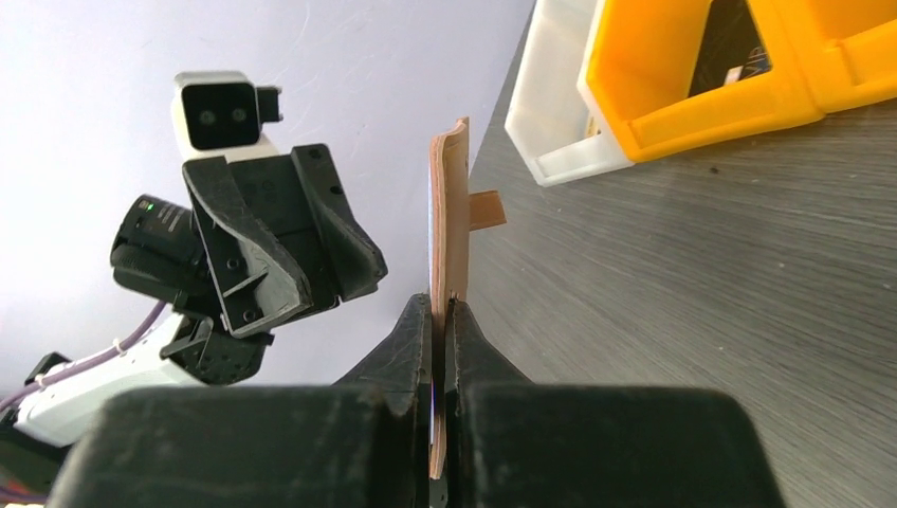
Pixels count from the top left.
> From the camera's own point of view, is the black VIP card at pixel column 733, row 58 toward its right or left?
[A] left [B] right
[B] right
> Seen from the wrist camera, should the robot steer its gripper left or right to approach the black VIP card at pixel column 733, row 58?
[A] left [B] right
[B] right
